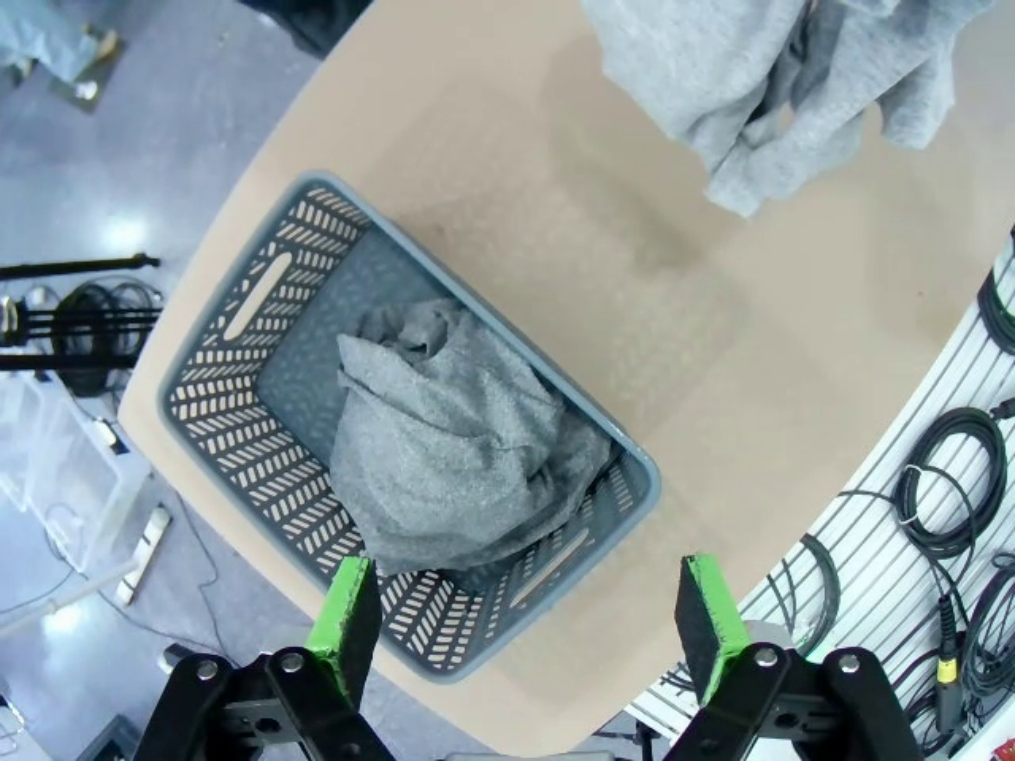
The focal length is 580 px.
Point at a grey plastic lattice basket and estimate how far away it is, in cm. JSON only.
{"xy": [251, 405], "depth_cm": 47.4}
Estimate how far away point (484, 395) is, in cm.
39.0
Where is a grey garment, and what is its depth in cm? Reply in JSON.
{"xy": [463, 460], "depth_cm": 39.1}
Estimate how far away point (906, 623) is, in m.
0.57
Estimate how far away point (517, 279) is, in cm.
45.2
